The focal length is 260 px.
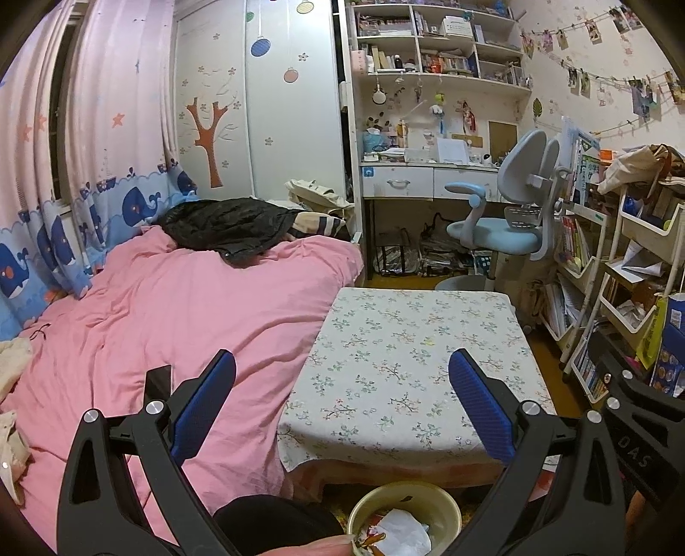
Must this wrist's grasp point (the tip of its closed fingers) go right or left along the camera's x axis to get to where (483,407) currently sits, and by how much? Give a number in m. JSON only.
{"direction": "right", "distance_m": 0.053}

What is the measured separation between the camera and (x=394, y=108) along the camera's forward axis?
5.389ft

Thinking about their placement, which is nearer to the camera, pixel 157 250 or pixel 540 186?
pixel 540 186

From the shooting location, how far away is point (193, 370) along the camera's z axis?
0.453 meters

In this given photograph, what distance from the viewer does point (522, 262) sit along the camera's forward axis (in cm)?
110.6

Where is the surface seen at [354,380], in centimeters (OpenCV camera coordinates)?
(2.6, 19.8, 48.5)

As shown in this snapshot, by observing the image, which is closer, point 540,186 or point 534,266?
point 540,186

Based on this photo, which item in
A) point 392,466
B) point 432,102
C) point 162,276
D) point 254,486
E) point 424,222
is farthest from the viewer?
point 424,222

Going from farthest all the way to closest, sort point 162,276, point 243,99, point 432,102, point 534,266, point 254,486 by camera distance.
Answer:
point 432,102
point 243,99
point 534,266
point 162,276
point 254,486

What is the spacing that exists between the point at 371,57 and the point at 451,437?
1.779 meters

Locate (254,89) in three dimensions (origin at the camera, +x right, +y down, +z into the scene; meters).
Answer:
(-0.539, -1.174, 1.268)

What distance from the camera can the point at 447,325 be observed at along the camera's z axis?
0.623m

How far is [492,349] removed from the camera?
1.696 feet

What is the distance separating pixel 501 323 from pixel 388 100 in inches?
69.33

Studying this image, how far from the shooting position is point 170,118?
1194 mm

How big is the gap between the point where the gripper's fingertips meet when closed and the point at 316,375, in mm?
405

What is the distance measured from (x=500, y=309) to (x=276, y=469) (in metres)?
0.677

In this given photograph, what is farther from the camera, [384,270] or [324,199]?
[384,270]

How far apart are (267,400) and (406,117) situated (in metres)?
1.987

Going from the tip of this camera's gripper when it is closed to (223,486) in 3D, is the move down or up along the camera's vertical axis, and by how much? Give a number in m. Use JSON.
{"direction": "down", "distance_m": 0.252}

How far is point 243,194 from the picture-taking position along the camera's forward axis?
61.60 inches

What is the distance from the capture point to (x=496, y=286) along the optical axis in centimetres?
118.0

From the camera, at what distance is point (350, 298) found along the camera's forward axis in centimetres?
77.2

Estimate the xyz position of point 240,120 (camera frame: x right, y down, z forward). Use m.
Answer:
(-0.630, -0.989, 1.357)

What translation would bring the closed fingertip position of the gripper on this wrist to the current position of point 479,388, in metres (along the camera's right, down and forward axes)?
(0.052, 0.007, -0.047)

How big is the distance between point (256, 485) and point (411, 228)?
77.77 inches

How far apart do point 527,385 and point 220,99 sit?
2.013 metres
